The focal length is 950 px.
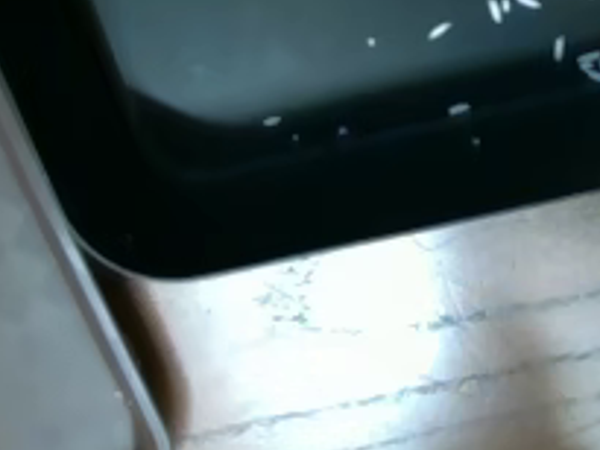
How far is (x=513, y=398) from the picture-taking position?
11.61 inches

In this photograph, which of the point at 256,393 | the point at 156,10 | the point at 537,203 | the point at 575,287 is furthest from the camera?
the point at 256,393

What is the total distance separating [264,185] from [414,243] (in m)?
0.048

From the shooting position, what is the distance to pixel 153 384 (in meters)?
0.305

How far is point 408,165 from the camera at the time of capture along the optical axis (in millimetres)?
243

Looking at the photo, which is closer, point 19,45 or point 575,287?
point 19,45

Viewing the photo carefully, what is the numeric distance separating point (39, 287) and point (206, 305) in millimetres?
48

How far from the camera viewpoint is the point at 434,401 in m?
0.298

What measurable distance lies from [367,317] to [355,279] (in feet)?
0.045

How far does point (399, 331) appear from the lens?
287 mm

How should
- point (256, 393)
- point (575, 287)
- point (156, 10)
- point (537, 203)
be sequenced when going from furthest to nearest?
point (256, 393), point (575, 287), point (156, 10), point (537, 203)

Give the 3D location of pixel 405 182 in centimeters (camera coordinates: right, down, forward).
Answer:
(2.7, -1.1, 23.8)

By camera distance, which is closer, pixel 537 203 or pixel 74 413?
pixel 537 203

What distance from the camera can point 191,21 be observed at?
246 millimetres

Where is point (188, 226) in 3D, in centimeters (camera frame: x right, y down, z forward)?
(-2.8, 0.0, 25.2)

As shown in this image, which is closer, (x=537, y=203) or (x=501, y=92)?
(x=537, y=203)

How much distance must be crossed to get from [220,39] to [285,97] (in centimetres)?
2.2

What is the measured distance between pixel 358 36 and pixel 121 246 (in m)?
0.079

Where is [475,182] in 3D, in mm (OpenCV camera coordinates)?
(43, -10, 229)

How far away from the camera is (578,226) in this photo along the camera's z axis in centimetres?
26.5

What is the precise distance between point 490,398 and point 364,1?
0.132 metres

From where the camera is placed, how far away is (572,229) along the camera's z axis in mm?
265

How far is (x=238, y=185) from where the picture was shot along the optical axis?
0.260 m
